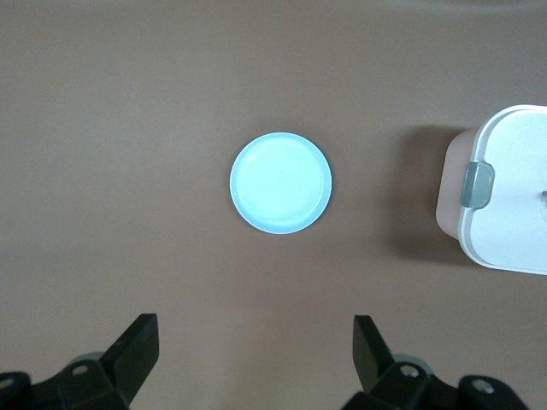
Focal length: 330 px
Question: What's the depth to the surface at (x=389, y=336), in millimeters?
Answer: ~667 millimeters.

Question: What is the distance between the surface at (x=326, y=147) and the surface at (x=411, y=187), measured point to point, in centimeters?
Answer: ~18.0 centimeters.

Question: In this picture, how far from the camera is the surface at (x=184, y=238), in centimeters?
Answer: ~63.9 centimeters.

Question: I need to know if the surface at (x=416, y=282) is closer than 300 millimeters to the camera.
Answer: No.

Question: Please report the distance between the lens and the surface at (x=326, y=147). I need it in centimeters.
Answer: ~61.5 centimeters.

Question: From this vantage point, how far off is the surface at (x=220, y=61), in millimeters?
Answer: ~594 millimeters.

